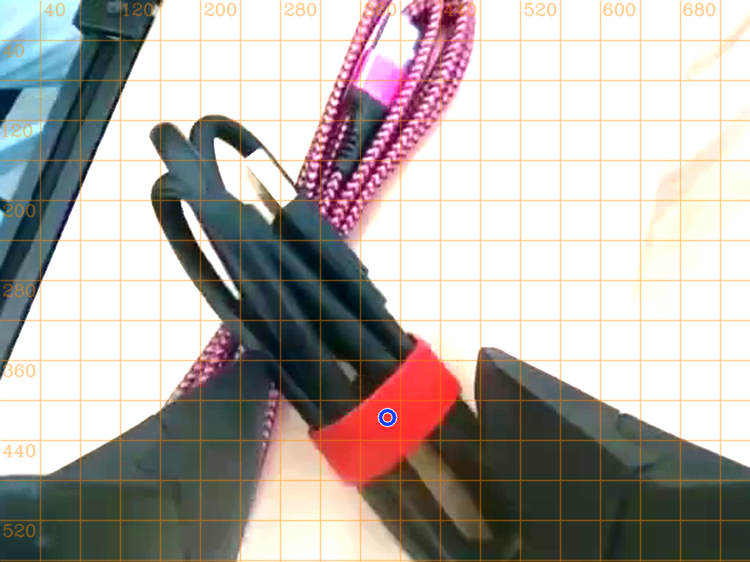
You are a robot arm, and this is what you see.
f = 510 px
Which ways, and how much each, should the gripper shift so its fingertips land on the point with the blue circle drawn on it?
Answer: right by 0.1 centimetres, down by 0.1 centimetres, back by 1.6 centimetres
